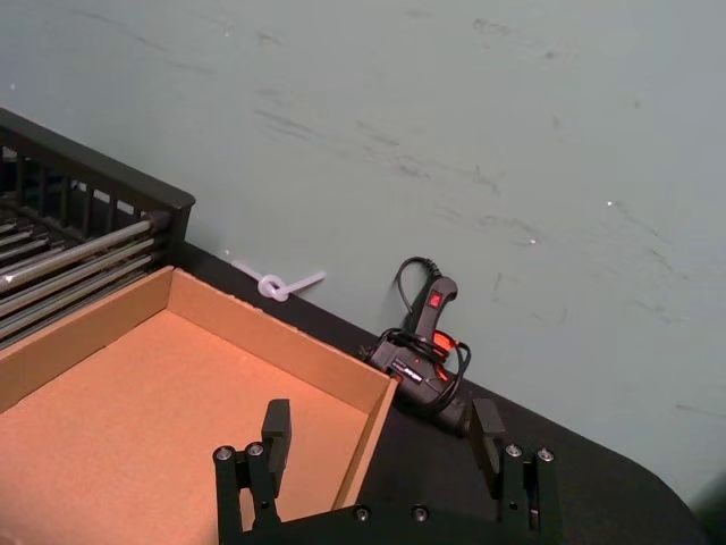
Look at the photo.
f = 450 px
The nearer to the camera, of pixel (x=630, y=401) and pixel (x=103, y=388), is pixel (x=103, y=388).
